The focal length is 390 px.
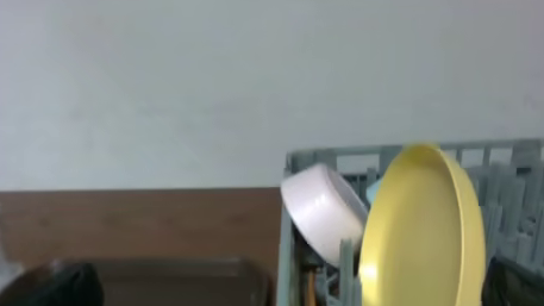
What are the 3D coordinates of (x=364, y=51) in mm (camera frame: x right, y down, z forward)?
(137, -149, 565)

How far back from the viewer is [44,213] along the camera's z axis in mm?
623

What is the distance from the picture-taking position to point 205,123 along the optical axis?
0.63 metres

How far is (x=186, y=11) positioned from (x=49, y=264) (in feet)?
1.27

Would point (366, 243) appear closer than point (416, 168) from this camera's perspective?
No

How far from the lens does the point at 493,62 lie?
0.55 m

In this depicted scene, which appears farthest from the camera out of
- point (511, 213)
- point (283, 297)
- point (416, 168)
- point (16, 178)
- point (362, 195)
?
point (16, 178)

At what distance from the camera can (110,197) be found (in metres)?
0.67

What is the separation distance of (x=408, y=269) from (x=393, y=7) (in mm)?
382

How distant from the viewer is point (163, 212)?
604 mm

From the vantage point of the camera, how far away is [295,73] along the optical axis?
23.04 inches

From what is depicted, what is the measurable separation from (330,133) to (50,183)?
1.656 feet

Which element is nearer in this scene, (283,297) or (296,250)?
(283,297)

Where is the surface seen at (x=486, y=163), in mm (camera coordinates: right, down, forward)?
(302, 15, 532)

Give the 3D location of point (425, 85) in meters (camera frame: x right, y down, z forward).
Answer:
(0.231, -0.102, 0.572)

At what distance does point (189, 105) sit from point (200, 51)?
8.7cm

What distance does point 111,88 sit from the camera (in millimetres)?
626

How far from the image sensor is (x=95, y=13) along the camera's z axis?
0.59m

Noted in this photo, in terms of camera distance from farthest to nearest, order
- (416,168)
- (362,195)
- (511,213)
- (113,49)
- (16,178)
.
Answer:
(16,178), (113,49), (362,195), (511,213), (416,168)

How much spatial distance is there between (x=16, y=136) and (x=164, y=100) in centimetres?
28.1

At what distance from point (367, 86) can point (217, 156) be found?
0.874 ft

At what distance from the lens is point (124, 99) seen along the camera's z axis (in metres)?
0.63
